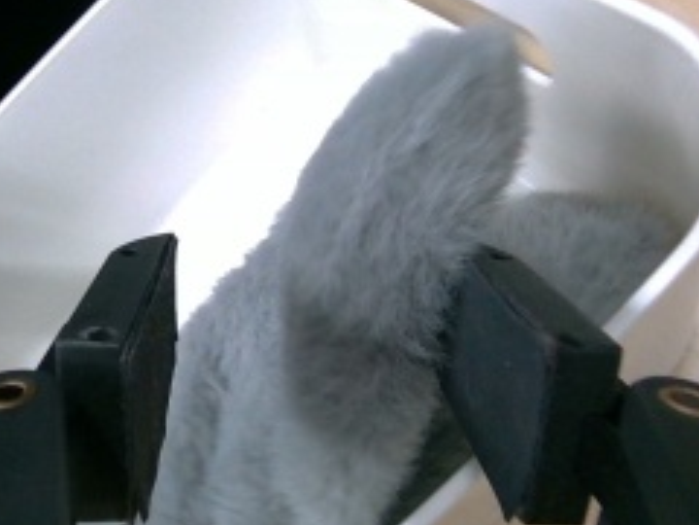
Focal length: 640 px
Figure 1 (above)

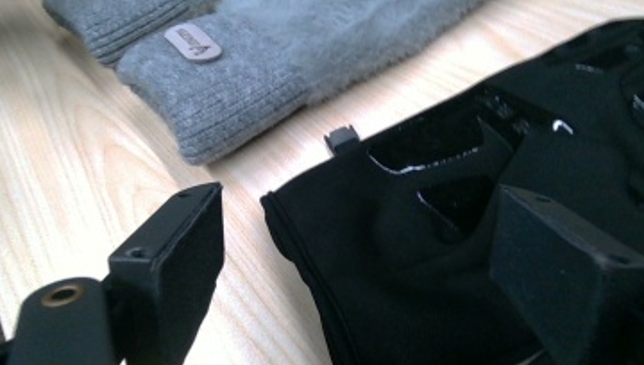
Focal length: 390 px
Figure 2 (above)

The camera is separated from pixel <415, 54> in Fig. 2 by 20.1 centimeters.
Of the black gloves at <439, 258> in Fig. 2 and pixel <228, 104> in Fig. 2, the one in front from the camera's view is the black gloves at <439, 258> in Fig. 2.
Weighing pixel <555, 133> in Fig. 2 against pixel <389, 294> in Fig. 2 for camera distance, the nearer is pixel <389, 294> in Fig. 2.
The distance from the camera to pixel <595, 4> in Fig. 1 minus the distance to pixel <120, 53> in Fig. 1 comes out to -9.7 centimeters.
